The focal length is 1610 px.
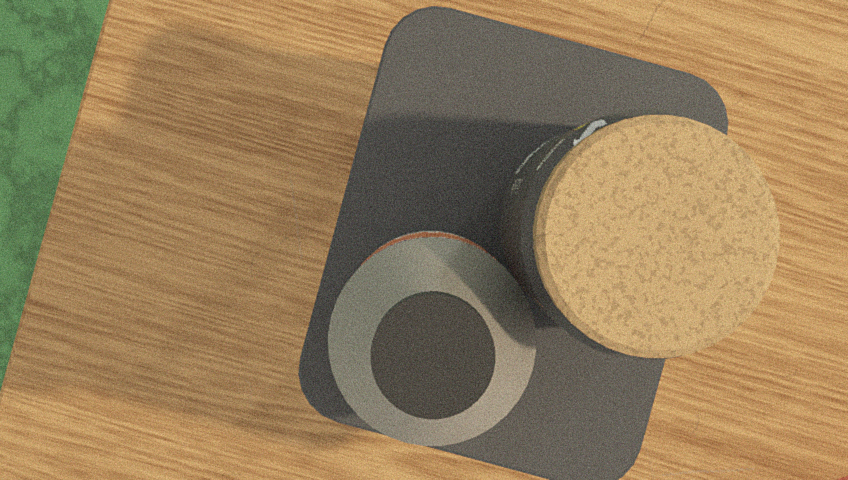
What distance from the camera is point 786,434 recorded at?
0.728 metres

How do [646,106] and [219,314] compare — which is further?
[219,314]

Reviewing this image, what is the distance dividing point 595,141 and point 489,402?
7.8cm

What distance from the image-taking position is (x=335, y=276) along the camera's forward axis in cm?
50.7

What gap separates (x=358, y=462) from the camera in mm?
729

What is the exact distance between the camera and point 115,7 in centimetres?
72.3

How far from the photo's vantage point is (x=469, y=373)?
0.384m

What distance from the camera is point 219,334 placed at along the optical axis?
727mm

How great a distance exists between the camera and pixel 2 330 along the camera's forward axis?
4.902 feet

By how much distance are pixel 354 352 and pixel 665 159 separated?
0.312ft

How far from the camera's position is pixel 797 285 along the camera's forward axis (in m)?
0.726

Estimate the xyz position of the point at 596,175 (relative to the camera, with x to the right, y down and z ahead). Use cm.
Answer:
(4.0, -1.5, 37.2)

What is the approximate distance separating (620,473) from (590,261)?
0.508 ft

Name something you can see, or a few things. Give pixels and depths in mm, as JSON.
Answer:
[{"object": "bottle", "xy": [432, 339], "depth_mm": 384}]

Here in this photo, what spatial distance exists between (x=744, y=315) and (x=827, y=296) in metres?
0.369

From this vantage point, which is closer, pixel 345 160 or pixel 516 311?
pixel 516 311

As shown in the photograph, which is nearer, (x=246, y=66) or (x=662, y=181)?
(x=662, y=181)

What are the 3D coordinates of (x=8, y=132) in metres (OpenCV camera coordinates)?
(-0.385, -0.100, 1.489)
